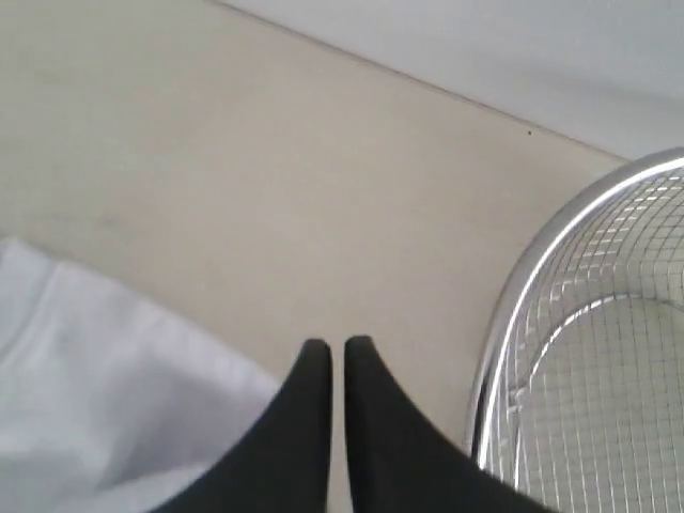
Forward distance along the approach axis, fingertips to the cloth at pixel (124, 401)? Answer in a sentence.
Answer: The approach-axis offset between the TCP and the cloth at pixel (124, 401) is 6 centimeters.
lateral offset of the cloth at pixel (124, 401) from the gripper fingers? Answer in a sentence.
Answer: The arm's lateral step to align the jaws with the cloth at pixel (124, 401) is 8 centimeters to the left.
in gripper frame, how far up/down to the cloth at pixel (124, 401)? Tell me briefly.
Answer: Shift 5 centimeters down.
